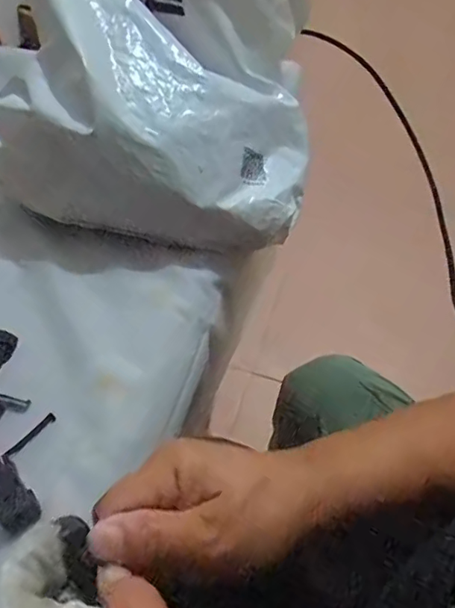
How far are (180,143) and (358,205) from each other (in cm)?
54.6

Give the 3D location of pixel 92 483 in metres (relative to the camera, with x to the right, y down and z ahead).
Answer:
(-0.085, 0.111, 0.327)

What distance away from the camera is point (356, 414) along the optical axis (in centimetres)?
46.3

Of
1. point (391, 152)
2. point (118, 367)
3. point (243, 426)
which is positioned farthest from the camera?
point (243, 426)

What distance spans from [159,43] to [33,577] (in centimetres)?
38.7

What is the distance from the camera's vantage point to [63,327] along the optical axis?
386 millimetres

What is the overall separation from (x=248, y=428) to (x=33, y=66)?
77.8 cm

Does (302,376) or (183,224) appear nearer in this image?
(183,224)

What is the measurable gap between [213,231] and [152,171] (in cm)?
6.9

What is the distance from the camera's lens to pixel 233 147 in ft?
1.369

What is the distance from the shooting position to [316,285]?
1.044 m

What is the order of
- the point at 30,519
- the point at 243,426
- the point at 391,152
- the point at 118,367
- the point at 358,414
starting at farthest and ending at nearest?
1. the point at 243,426
2. the point at 391,152
3. the point at 358,414
4. the point at 118,367
5. the point at 30,519

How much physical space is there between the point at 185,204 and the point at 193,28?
0.576 feet

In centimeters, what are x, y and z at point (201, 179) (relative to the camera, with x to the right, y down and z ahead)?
(-2.0, -10.0, 40.0)

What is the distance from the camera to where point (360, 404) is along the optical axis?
1.514 feet

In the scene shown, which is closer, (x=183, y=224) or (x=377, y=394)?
(x=183, y=224)

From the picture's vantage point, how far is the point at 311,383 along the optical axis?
1.578ft

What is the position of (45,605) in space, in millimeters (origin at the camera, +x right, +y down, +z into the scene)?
(-71, 117, 207)

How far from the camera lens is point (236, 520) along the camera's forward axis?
0.239 m

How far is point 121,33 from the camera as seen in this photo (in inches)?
15.69

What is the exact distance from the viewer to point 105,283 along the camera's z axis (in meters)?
0.410

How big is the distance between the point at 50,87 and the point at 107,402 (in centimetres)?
25.3
